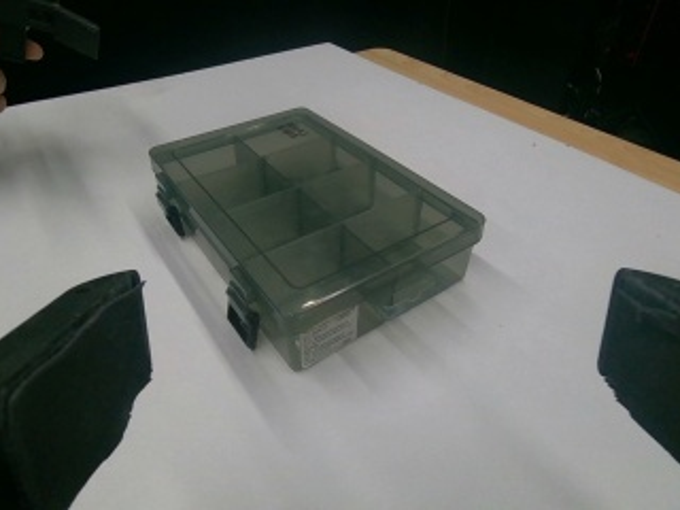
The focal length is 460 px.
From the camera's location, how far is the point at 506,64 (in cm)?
149.0

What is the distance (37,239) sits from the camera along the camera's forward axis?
0.32m

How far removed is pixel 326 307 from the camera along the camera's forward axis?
21.8 centimetres

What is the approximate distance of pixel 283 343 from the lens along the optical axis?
0.23 m

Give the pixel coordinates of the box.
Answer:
(311, 228)

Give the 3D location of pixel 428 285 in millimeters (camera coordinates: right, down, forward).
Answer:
(51, 18, 270)

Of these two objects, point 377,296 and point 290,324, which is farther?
point 377,296

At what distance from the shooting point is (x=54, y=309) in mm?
70

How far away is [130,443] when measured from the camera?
0.690 ft

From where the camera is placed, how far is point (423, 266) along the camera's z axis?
0.25 m

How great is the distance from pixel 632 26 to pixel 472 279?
1.72 metres

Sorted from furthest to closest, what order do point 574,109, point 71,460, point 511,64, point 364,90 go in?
point 574,109, point 511,64, point 364,90, point 71,460

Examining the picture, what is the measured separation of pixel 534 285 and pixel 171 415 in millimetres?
223

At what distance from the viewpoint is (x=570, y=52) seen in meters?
1.39

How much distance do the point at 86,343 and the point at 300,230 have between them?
246 millimetres

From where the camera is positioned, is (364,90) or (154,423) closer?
(154,423)

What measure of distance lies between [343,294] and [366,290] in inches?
0.60

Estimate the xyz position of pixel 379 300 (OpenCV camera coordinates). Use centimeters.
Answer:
(2.1, 2.4, 24.3)
